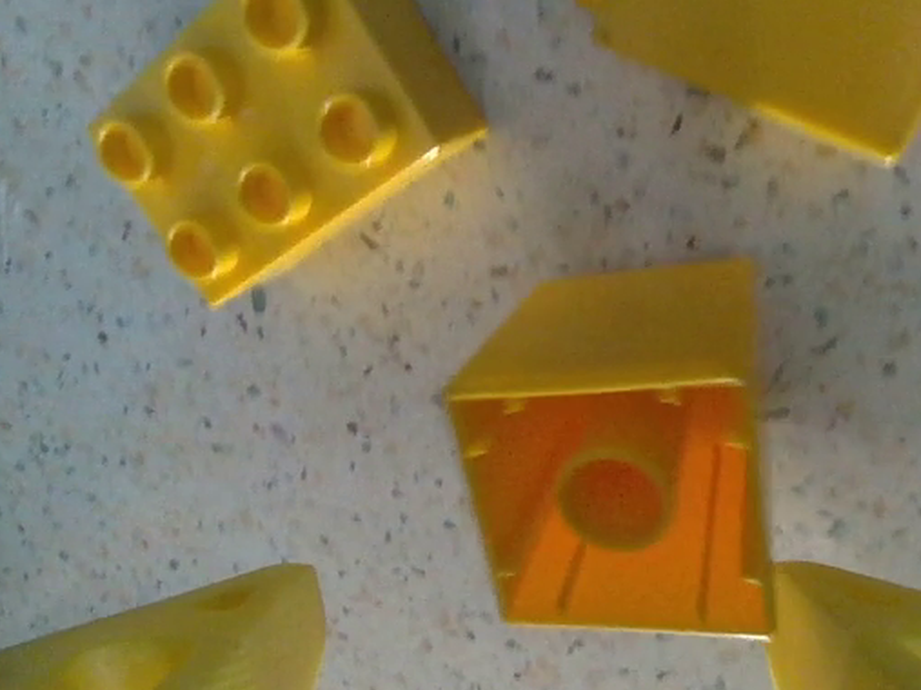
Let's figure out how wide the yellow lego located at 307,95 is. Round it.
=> About 3 cm.
